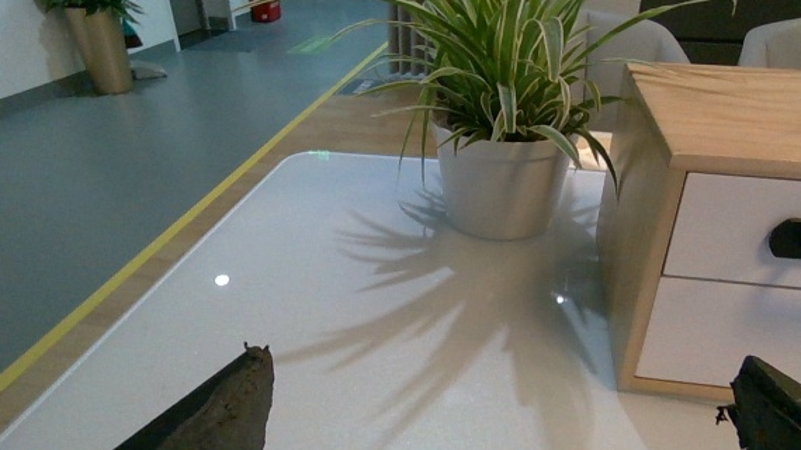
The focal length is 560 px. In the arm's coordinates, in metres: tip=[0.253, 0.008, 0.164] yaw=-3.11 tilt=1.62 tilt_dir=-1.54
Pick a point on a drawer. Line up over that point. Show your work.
Drawer: at (730, 224)
Going straight down, the gripper lands: below the picture
Error right in the picture ≈ 0.181 m
Error up in the picture ≈ 0.258 m
Picture right, in the arm's axes = (cos(yaw), sin(yaw)) = (cos(-3.11), sin(-3.11)) = (-1.000, -0.032)
Picture up, in the arm's axes = (-sin(yaw), cos(yaw)) = (0.032, -1.000)
Move = error right * picture right + error up * picture up = 0.181 * (-1.000, -0.032) + 0.258 * (0.032, -1.000) = (-0.173, -0.264) m
New position = tip + move = (0.253, 0.008) + (-0.173, -0.264) = (0.080, -0.256) m
Distance to move = sqrt((-0.173)^2 + (-0.264)^2) = 0.316 m
Lined up before the move (within 0.02 m)? 0.316 >= 0.02, so no
